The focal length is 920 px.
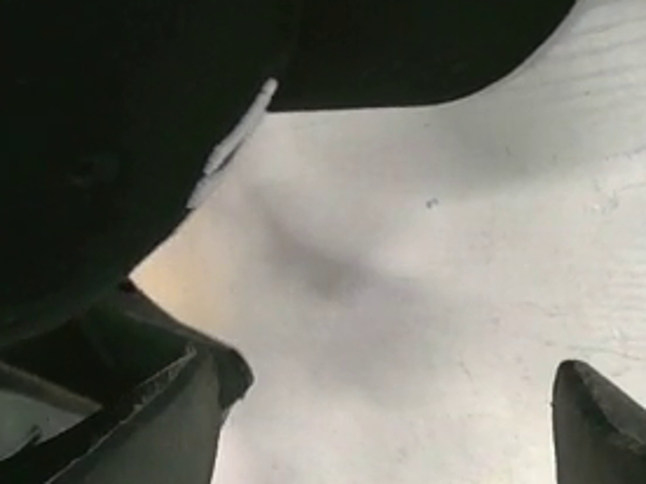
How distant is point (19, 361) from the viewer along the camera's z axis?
343 millimetres

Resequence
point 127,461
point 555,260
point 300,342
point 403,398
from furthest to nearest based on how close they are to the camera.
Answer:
point 300,342 > point 403,398 > point 555,260 > point 127,461

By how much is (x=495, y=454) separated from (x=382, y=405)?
0.241 feet

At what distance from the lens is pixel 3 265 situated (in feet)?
0.51

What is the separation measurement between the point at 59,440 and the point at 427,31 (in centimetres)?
14.1

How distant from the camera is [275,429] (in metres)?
0.52

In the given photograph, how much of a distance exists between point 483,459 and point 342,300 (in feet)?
0.31

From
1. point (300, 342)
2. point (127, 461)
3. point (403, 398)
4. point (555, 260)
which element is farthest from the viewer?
point (300, 342)

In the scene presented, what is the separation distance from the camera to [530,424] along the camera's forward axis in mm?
306

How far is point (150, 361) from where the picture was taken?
1.088ft

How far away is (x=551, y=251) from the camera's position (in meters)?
0.27

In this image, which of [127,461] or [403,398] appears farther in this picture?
[403,398]

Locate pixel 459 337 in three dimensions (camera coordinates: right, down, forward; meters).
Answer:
(0.050, 0.035, 0.327)

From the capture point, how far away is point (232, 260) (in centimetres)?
48.5

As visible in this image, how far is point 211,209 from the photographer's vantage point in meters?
0.49

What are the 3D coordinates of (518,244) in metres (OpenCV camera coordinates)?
(0.061, 0.001, 0.281)

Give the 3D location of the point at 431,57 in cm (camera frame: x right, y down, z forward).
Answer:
(2.7, -4.6, 22.9)

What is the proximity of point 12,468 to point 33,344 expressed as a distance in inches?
10.21

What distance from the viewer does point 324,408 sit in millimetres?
449

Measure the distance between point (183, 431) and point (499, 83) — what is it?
6.66 inches

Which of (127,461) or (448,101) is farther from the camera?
(448,101)

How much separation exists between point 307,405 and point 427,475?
100 millimetres
